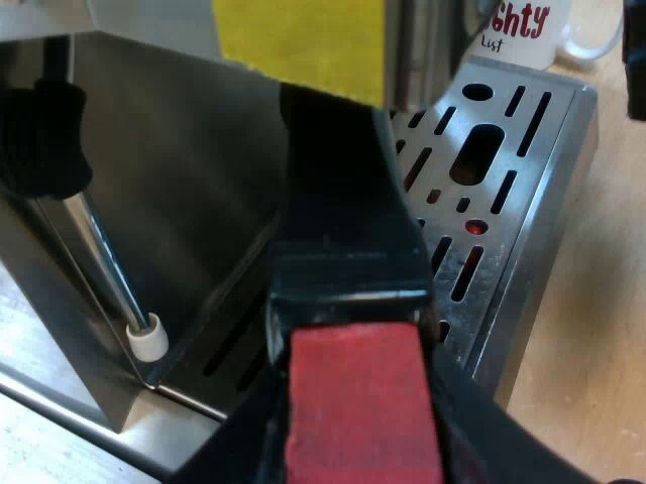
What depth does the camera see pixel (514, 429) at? Somewhere near 0.084 meters.
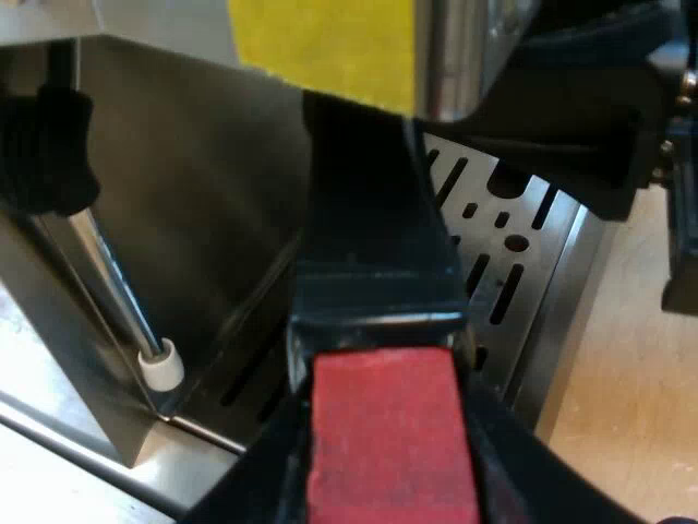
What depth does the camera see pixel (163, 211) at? Somewhere near 0.207 meters.
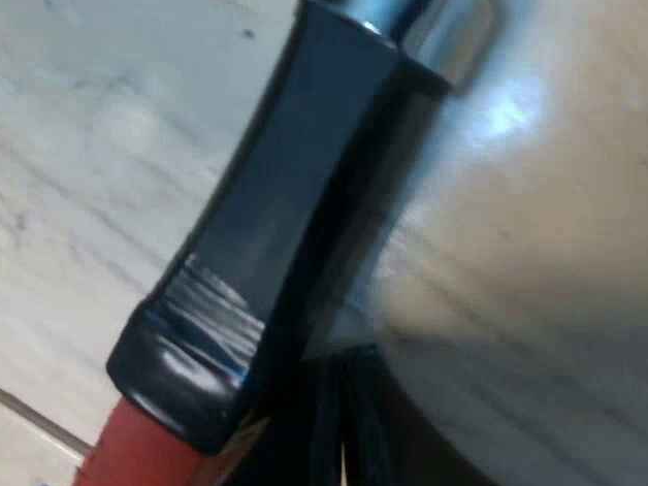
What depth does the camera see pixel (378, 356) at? Somewhere near 0.110 meters.
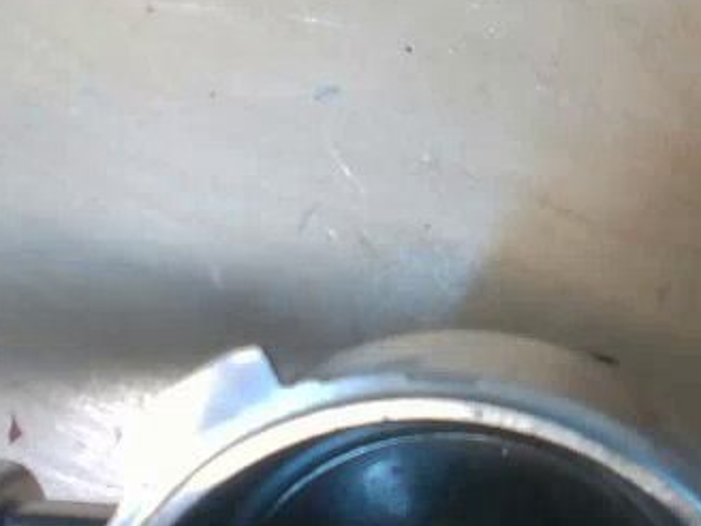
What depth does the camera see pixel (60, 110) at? Somewhere near 0.223 meters.
